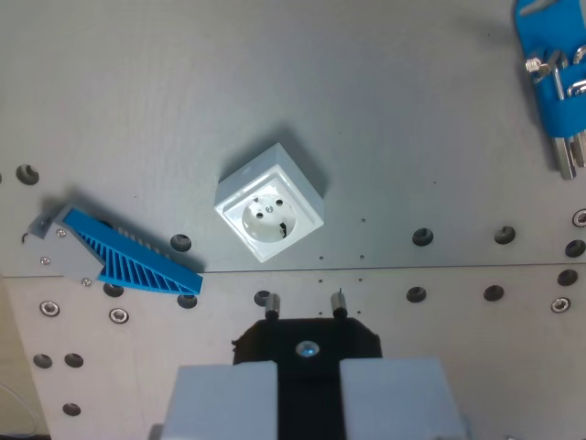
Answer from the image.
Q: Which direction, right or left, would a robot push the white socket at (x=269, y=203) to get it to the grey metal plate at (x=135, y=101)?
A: left
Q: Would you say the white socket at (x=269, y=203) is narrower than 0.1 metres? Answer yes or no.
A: Yes
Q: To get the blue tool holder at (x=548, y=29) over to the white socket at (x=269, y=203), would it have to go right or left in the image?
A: left
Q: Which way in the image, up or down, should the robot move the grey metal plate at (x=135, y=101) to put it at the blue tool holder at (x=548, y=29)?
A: up
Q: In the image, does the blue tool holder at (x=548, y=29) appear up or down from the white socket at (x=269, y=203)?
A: up
